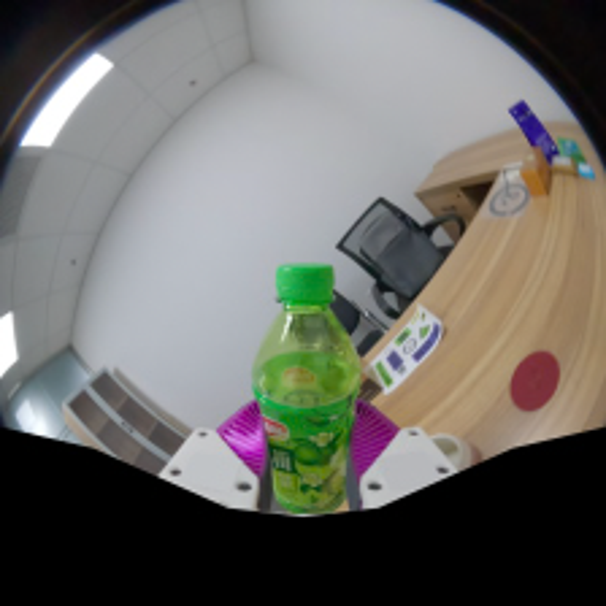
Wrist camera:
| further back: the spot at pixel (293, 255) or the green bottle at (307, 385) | spot at pixel (293, 255) |
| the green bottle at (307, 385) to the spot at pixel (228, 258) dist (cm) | 164 |
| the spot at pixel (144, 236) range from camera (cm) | 152 |
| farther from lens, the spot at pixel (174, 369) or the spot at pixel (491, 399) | spot at pixel (174, 369) |
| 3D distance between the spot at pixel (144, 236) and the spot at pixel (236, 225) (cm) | 80 |
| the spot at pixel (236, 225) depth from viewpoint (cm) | 156 |
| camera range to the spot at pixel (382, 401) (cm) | 43 |
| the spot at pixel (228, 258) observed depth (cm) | 160 |
